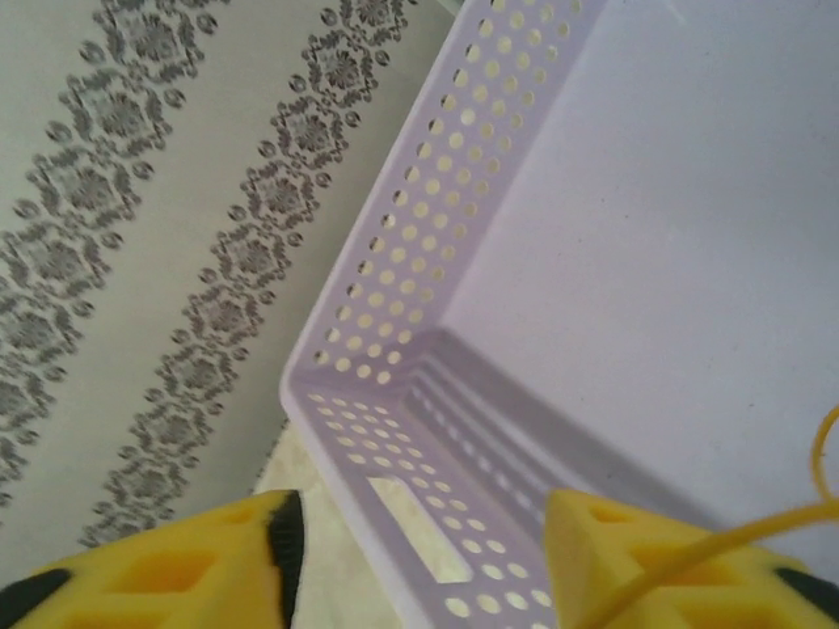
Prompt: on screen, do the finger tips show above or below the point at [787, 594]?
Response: The finger tips appear above the point at [787, 594] in the image.

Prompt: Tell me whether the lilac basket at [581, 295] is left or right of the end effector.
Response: It's right for the lilac basket at [581, 295].

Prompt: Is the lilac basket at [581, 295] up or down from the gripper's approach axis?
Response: Go down.

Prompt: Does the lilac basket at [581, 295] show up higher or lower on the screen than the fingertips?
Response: In the image, the lilac basket at [581, 295] appears higher than the fingertips.

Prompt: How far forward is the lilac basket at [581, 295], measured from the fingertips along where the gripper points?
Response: 169 millimeters more.

